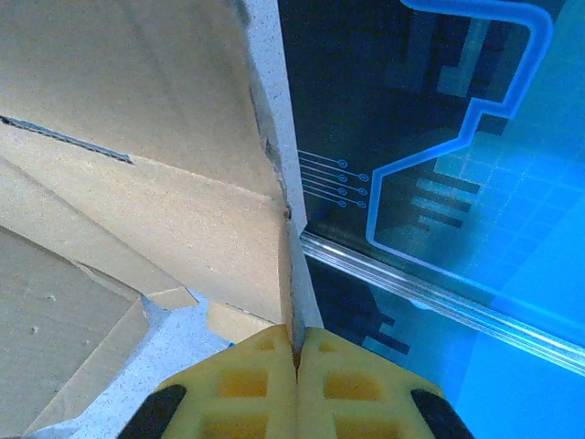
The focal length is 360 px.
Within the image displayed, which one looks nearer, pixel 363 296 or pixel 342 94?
pixel 342 94

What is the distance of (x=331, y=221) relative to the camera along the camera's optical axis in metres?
0.756

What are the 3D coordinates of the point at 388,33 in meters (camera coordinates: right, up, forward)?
(0.107, 0.206, 0.392)

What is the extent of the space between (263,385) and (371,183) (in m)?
0.557

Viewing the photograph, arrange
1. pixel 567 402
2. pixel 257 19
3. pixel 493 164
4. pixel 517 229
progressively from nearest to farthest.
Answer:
pixel 257 19 → pixel 493 164 → pixel 517 229 → pixel 567 402

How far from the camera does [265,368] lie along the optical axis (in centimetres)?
7.1

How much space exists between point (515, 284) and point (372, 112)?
39.7 cm

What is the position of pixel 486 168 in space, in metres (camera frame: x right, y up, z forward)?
(0.256, 0.066, 0.465)

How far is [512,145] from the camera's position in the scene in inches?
16.66

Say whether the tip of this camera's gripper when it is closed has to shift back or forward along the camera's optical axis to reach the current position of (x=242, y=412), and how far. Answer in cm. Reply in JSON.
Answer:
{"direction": "back", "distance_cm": 3.5}

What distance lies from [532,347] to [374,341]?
0.955ft

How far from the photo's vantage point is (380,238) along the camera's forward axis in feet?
2.331

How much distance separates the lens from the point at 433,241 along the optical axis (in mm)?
633

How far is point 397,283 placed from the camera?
2.503 feet

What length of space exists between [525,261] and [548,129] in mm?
249

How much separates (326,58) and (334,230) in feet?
1.301

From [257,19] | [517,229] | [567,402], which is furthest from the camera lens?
[567,402]

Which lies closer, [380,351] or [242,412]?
[242,412]

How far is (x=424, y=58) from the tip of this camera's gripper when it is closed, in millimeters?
398

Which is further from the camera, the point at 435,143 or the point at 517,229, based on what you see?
the point at 517,229

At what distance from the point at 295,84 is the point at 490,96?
0.254m

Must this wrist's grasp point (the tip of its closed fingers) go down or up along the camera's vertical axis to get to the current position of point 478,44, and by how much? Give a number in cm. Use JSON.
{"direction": "up", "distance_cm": 21.1}

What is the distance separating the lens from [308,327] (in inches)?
3.50

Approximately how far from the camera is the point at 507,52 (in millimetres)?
350

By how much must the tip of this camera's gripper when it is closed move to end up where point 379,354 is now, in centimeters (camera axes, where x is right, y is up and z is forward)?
(17.2, -23.3, 60.8)

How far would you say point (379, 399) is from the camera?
0.064m

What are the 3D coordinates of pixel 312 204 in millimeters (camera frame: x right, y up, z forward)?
(41, 30, 743)
